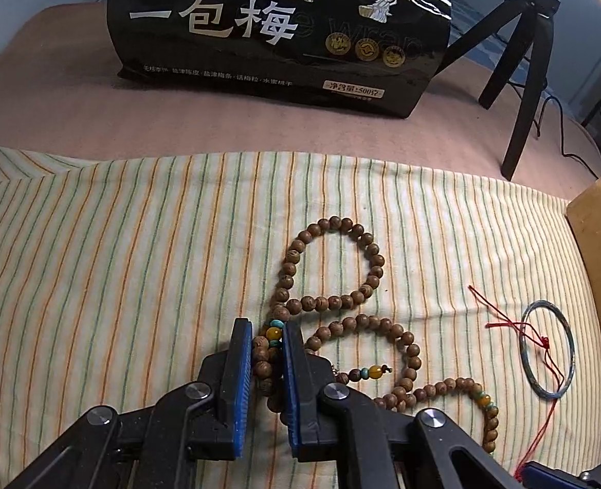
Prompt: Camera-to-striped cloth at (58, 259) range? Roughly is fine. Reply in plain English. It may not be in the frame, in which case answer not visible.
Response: As far as I can tell, the striped cloth at (58, 259) is 119 millimeters from the camera.

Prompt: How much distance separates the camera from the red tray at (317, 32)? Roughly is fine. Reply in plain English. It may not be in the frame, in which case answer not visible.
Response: not visible

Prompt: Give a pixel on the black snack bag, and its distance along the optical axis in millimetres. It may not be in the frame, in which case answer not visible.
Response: (279, 12), 161 millimeters

